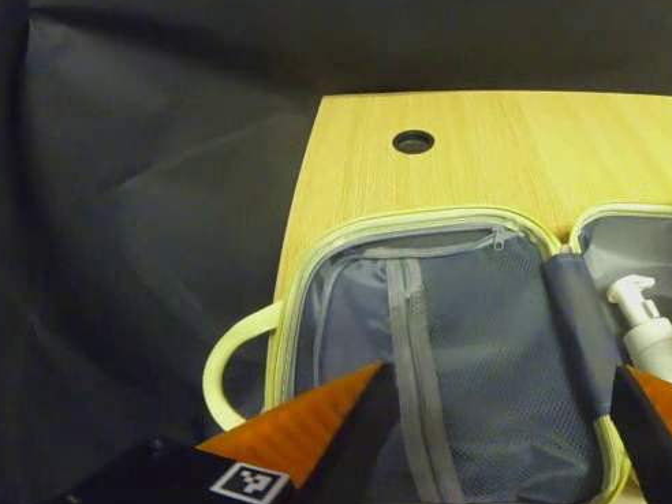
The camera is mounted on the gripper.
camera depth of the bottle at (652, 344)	28 centimeters
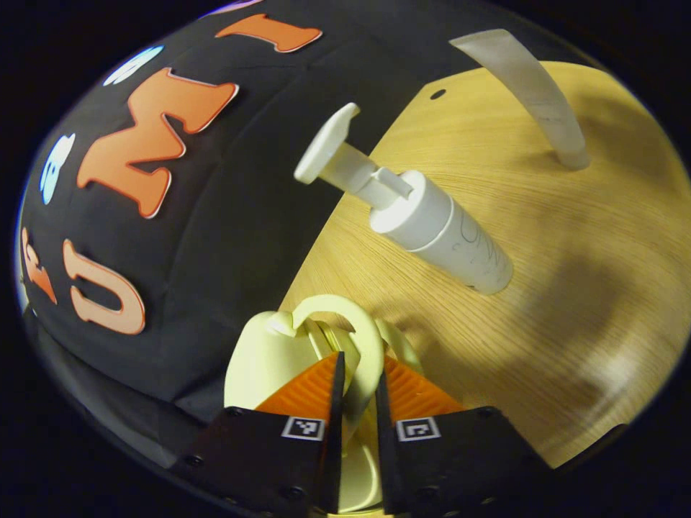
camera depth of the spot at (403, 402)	8 centimeters
